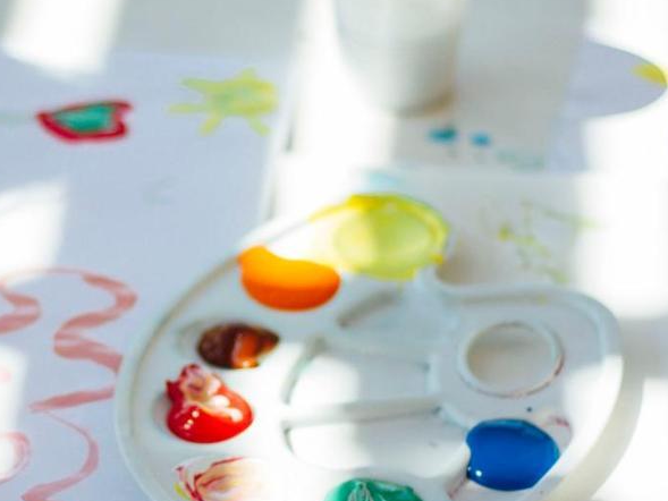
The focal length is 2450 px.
camera-to-white plastic paint palette distance:
81.9 centimetres.
